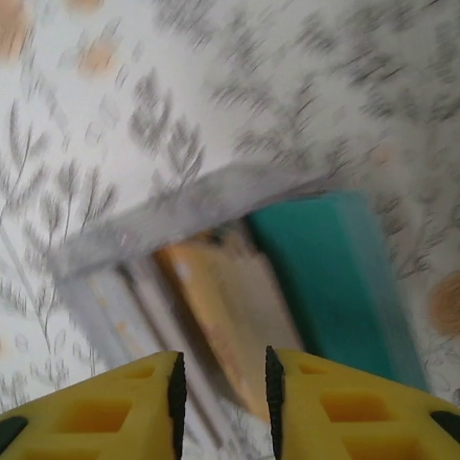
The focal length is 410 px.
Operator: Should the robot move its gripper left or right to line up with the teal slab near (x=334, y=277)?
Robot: right
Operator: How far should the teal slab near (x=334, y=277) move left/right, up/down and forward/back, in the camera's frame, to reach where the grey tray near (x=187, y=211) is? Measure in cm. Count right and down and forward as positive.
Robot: -5.0, -2.1, +4.3
